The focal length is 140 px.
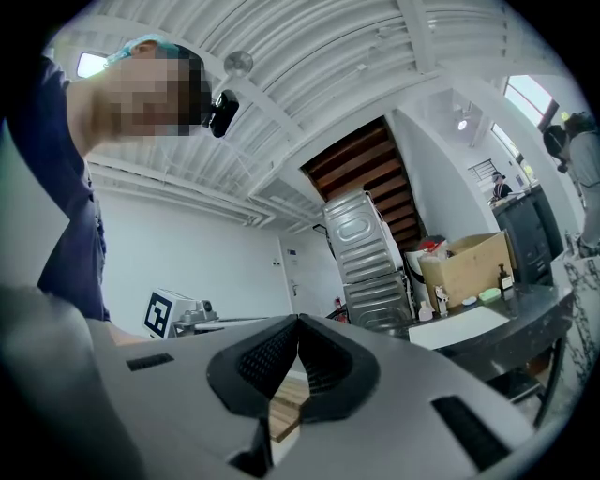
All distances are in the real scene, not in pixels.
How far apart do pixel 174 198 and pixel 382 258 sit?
249.9 centimetres

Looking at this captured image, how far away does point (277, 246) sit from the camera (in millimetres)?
2789

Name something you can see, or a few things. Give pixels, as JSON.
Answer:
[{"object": "pink bottle", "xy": [427, 311]}]

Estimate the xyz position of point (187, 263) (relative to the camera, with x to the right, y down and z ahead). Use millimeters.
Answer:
(-1389, 277, 1436)

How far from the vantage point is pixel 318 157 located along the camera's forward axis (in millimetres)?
1751

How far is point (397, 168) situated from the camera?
1.578m

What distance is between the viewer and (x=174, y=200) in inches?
58.29

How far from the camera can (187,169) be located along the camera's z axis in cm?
137.5

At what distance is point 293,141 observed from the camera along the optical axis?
145.3 cm

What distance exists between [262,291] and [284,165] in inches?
72.02

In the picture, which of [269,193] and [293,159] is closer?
[293,159]

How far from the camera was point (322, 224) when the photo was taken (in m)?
3.199

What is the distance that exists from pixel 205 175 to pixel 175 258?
112.7 cm

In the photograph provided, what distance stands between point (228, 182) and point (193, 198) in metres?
0.533

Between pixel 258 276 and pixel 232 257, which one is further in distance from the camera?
pixel 258 276

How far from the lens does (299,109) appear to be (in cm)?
115.7

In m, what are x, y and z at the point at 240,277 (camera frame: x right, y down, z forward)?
(-0.884, 0.522, 1.929)
